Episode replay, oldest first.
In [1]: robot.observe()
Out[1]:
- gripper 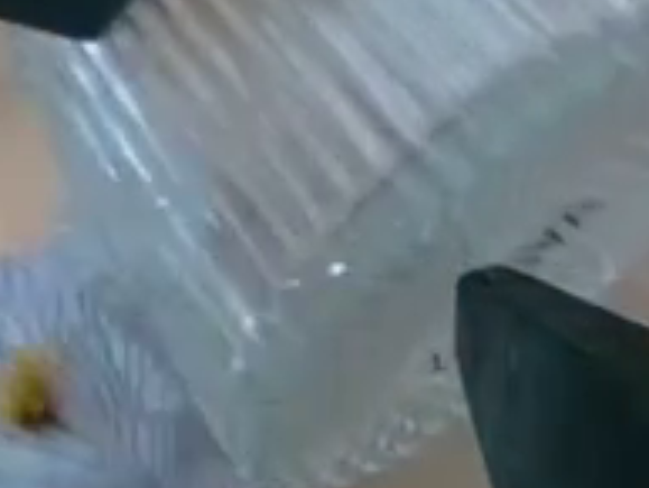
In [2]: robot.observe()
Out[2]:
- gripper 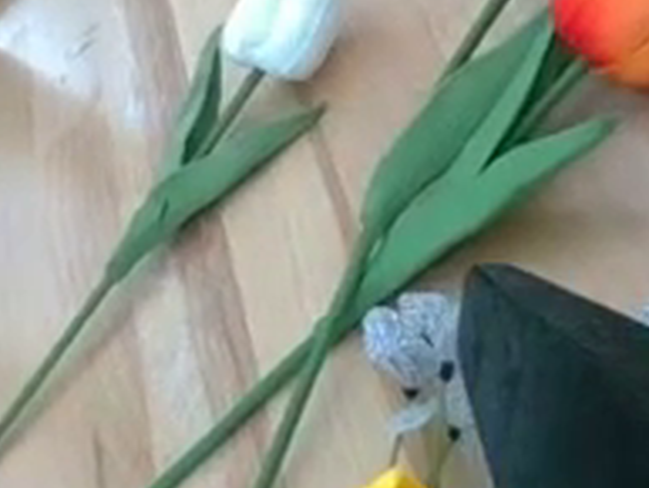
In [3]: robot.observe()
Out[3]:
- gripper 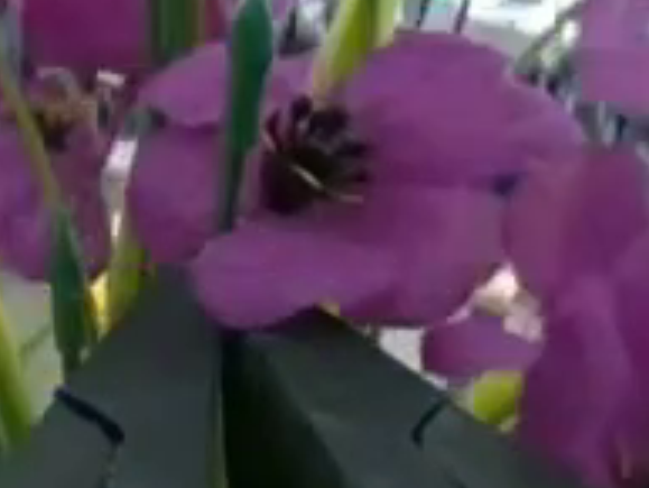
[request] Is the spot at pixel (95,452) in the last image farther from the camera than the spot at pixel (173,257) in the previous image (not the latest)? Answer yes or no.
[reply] No
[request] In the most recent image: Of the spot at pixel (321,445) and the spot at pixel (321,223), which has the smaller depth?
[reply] spot at pixel (321,445)
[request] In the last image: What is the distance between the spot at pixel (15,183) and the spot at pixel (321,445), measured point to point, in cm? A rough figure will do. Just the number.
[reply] 6
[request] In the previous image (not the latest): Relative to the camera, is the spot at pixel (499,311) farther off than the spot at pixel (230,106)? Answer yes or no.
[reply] No
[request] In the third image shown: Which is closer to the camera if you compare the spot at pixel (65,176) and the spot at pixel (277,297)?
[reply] spot at pixel (277,297)
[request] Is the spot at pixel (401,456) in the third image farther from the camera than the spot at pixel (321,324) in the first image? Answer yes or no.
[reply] No
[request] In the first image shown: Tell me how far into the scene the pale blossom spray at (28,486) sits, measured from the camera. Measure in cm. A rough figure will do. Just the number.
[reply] 13
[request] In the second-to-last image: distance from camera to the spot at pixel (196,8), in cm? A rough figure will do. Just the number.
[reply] 46
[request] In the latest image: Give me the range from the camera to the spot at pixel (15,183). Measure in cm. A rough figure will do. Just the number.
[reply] 12
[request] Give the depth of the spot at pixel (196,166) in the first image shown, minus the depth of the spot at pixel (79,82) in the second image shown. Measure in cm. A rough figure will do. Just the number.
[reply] -38
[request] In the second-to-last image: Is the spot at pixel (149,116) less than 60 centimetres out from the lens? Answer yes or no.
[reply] Yes
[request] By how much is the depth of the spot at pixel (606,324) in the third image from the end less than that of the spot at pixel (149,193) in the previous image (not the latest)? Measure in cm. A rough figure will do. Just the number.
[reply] 30
